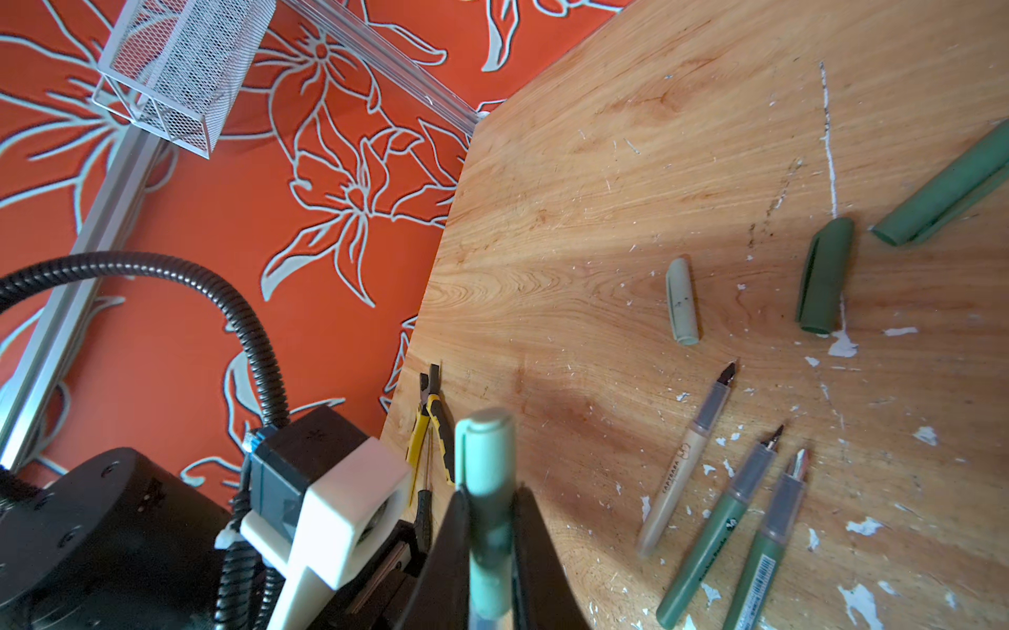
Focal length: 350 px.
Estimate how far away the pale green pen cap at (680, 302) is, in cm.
23.6
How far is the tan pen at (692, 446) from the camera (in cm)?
20.3
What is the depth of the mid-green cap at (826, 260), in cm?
18.3
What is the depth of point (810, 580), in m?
0.163
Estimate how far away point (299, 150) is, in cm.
58.3
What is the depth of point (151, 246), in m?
0.485
